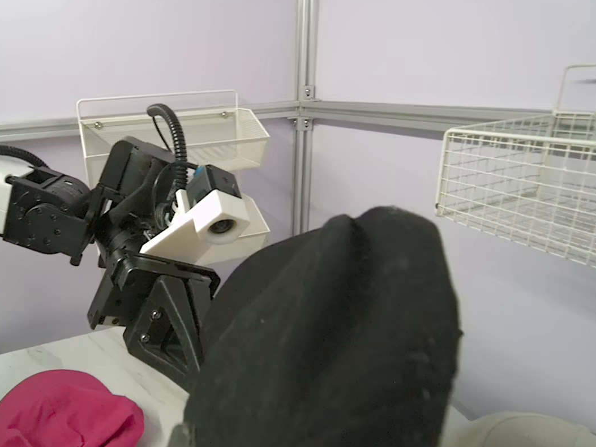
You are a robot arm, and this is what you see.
measured depth of the point at (351,64)	75.2 cm.
measured distance the point at (193,193) to the point at (594,329)	47.6 cm.
the point at (594,329) depth from viewpoint	51.7 cm.
